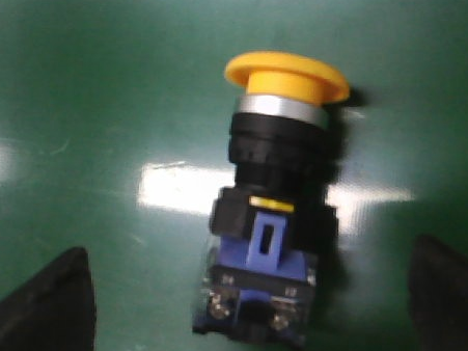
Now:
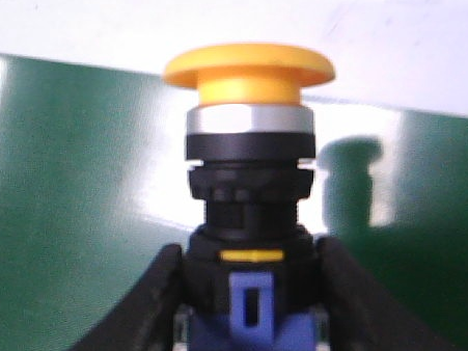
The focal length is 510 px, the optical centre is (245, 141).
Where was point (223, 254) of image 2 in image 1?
moved
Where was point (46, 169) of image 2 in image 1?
[19, 116]
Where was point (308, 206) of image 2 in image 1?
hidden
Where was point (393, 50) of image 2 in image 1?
out of view
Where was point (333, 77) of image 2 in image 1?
moved
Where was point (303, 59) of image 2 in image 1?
moved
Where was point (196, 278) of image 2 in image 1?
on the gripper
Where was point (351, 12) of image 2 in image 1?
out of view
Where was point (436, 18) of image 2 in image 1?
out of view
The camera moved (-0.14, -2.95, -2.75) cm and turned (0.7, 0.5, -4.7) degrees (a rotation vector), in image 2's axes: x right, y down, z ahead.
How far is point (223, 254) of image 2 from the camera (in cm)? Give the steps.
Match in image 1: it moved, so can't triangulate
Depth by eye ≈ 9.8 cm
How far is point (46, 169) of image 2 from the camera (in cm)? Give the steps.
Match in image 1: (19, 116)
Lens distortion: small
Corrected for the turn = (19, 116) rotated by (-0.7, -0.5, 4.7) degrees = (16, 103)
Shift in y = 103 - 169 = -66 px
Pixels from centre = 103 - 141 = -38 px
Depth = (focal length · move down - pixels from centre · move ahead) / shift = (510 · (-2.95) - (-38) · (-2.75)) / (-66) = (-1504.5 - 104.5) / (-66) = -1609 / (-66) = 24.4 cm
